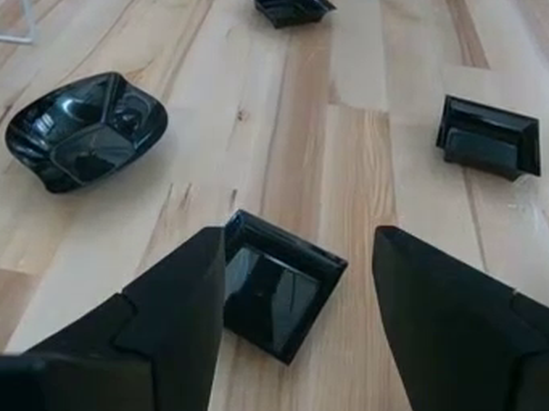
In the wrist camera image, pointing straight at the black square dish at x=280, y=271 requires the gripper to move down.
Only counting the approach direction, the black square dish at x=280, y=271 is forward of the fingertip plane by five inches.
